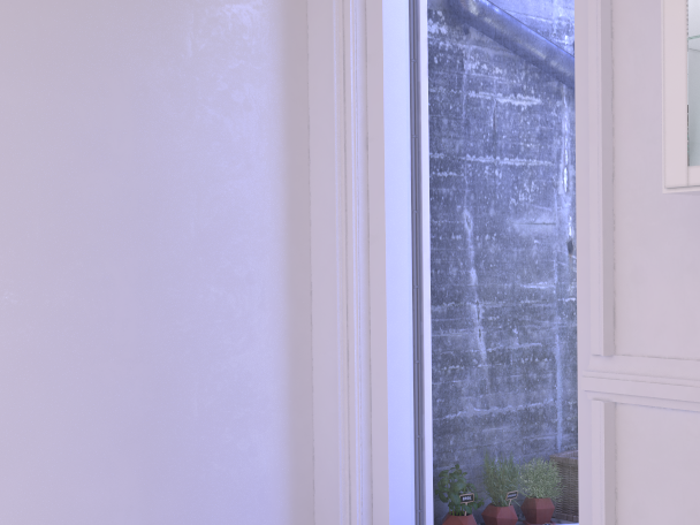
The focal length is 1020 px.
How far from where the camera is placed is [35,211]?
3225 mm

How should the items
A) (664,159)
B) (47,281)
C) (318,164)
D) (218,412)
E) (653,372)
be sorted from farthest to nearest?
1. (318,164)
2. (218,412)
3. (47,281)
4. (653,372)
5. (664,159)

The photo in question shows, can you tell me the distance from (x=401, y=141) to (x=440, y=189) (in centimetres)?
25

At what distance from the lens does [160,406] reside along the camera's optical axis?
3508 millimetres

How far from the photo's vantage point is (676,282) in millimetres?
2748

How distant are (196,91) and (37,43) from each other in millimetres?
603

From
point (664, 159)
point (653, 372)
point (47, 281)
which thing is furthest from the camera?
point (47, 281)

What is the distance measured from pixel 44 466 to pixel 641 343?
73.8 inches

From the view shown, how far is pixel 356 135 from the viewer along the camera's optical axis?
3.73 metres

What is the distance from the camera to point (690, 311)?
2.72 m

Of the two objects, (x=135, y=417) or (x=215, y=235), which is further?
(x=215, y=235)

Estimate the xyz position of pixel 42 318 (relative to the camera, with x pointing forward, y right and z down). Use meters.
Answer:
(3.23, -0.99, 0.18)

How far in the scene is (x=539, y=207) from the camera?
3.95m

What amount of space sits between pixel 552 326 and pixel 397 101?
105cm

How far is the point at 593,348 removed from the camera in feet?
9.60

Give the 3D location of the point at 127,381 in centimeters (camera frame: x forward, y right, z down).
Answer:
(343, -76, 41)

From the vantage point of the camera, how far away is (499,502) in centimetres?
390

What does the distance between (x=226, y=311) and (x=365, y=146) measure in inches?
31.0

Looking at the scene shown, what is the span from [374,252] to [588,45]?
114cm

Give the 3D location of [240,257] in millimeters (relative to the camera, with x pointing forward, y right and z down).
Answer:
(3732, -404, -19)

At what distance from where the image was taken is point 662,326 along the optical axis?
278 centimetres

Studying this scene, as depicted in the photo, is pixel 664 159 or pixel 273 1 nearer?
pixel 664 159
